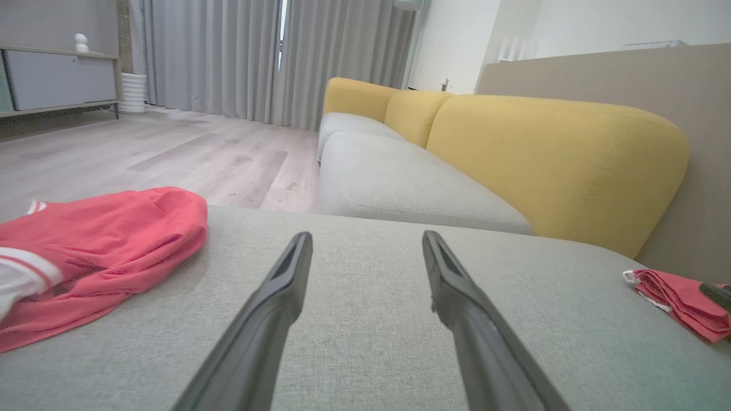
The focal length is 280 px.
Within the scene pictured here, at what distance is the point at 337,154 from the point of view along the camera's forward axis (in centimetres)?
106.7

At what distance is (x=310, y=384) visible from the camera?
19.2 cm

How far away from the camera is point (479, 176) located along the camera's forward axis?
1.115 meters

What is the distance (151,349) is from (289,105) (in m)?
3.654

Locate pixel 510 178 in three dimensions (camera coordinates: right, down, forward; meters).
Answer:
(0.488, -0.134, 0.937)

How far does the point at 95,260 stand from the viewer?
224 mm

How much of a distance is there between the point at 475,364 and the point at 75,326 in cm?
27.5

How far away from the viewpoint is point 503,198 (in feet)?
3.170

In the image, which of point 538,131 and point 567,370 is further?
point 538,131

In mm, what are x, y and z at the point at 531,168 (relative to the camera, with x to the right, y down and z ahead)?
(513, -156, 856)

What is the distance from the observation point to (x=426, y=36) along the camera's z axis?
9.234ft

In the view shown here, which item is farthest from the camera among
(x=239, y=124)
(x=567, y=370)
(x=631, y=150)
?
(x=239, y=124)

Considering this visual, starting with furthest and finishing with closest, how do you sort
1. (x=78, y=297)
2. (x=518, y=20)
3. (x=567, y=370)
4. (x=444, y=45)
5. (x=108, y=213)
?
(x=444, y=45)
(x=518, y=20)
(x=108, y=213)
(x=567, y=370)
(x=78, y=297)

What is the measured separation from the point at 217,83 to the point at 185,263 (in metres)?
3.700

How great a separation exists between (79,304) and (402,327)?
10.03 inches

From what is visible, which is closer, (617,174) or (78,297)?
(78,297)

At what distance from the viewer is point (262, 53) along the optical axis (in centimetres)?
316.4

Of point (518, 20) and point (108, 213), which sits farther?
point (518, 20)

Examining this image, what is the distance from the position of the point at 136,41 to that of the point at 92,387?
4009mm

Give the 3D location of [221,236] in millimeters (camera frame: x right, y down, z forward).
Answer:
(-175, 22, 335)

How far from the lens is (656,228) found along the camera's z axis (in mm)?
764

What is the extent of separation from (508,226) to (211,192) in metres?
1.291

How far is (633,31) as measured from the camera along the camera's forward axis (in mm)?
1106
